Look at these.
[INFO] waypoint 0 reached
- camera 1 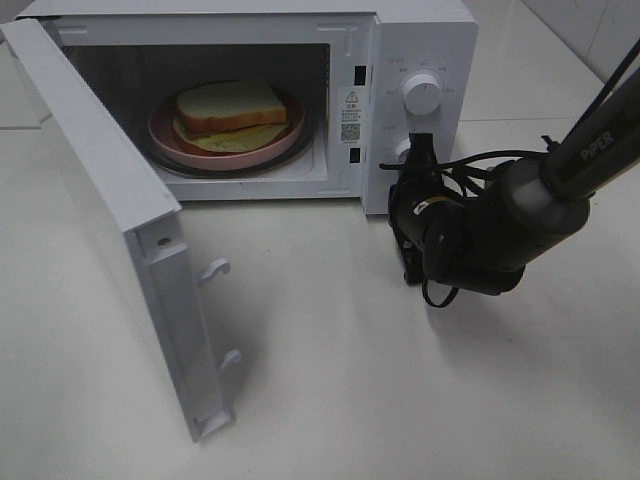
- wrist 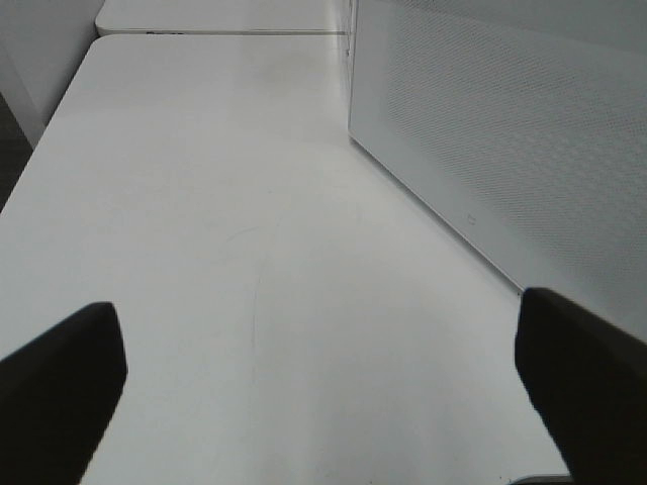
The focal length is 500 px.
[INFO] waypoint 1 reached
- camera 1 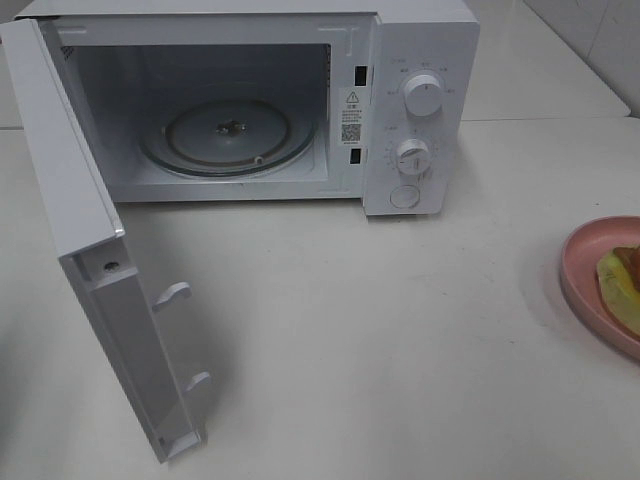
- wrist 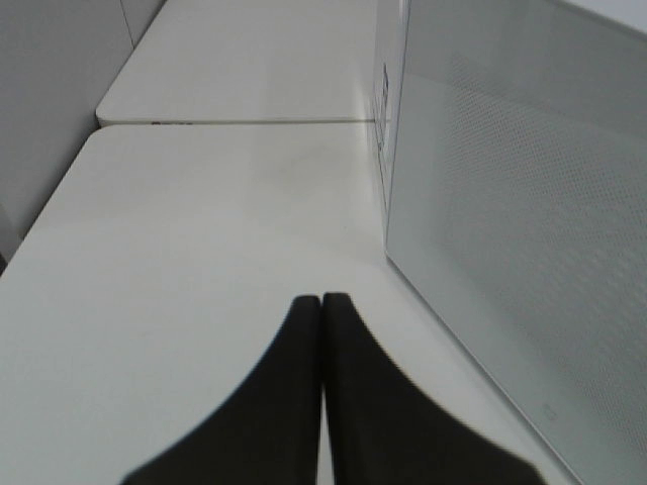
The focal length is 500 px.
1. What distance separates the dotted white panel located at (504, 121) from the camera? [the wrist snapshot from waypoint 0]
~344 millimeters
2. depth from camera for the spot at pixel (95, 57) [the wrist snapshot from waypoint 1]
~743 millimeters
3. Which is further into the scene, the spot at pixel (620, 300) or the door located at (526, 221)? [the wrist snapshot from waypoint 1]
The door located at (526, 221)
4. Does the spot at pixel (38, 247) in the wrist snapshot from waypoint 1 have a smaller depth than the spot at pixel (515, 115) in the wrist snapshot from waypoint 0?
No
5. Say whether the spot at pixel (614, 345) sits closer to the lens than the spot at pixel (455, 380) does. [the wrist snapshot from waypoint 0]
Yes
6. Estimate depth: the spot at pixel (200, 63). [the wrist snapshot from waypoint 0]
~668 millimeters
